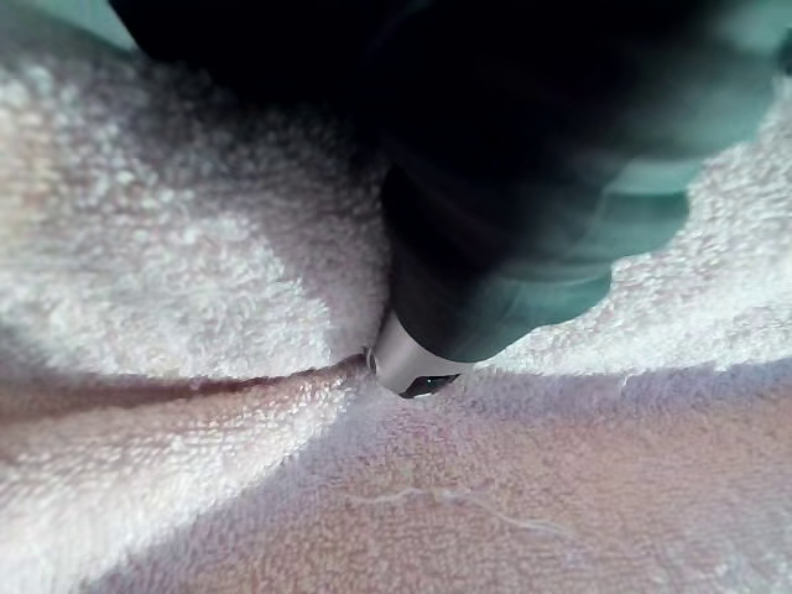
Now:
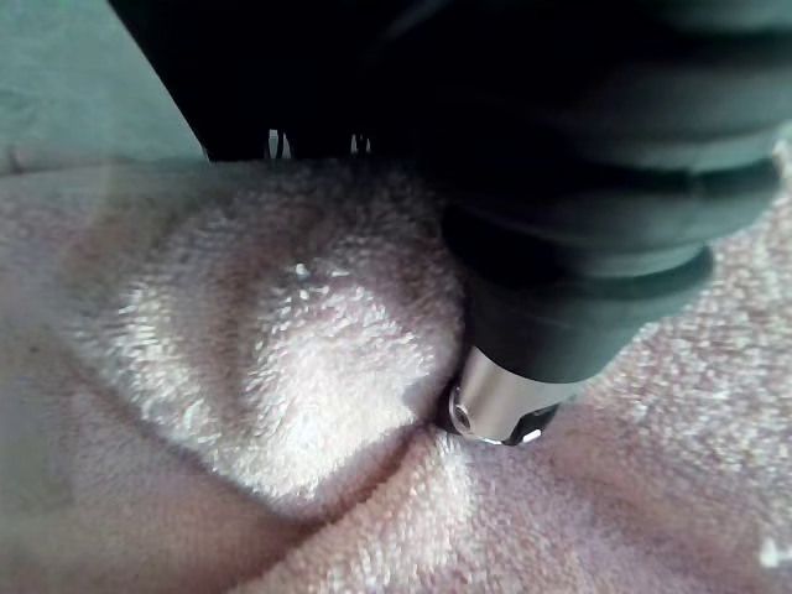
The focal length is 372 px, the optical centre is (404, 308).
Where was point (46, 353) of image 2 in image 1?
out of view
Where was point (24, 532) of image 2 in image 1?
out of view
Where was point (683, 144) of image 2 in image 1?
on the gripper
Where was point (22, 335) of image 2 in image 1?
out of view
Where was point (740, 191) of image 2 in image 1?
on the gripper
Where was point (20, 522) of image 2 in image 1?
out of view
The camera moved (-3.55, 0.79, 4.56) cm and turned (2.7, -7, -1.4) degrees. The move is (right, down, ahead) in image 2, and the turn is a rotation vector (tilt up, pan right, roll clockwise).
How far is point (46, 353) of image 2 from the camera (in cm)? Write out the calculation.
In image 1: out of view, so can't triangulate
Depth by eye ≈ 7.4 cm
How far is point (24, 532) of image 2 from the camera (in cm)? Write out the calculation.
In image 1: out of view, so can't triangulate
Depth by eye ≈ 7.2 cm
